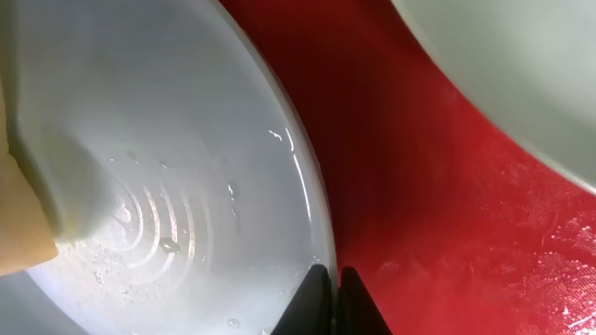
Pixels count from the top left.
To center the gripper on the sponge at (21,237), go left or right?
My answer: left.
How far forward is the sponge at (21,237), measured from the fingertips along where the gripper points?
About 3.6cm, forward only.
